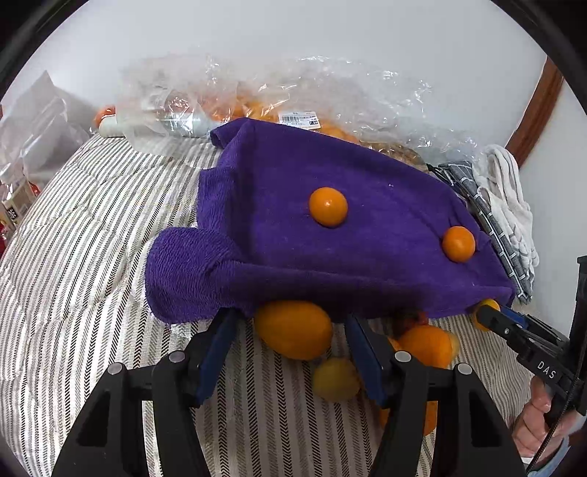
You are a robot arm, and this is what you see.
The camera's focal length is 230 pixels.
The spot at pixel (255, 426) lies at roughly 8.8 centimeters from the camera.
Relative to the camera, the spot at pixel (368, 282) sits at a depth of 11.6 centimeters.
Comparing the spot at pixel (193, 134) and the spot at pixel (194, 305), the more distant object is the spot at pixel (193, 134).
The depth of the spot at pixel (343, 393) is 9.5 centimeters.
